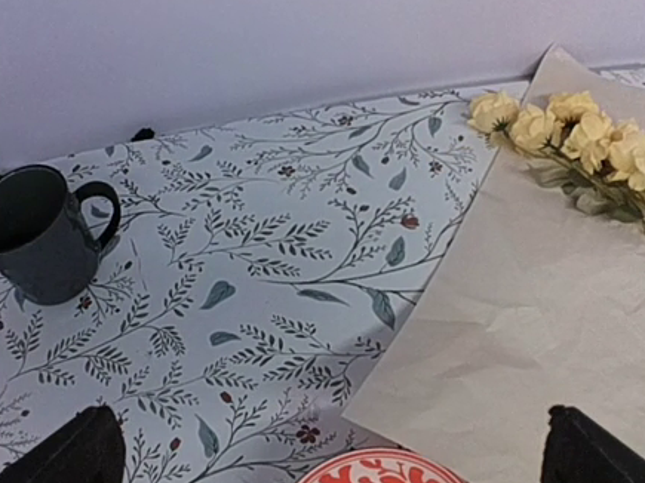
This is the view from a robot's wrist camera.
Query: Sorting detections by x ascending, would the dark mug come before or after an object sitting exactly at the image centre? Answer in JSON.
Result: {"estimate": "before"}
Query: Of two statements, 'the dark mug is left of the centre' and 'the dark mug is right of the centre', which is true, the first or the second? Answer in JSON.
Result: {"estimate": "the first"}
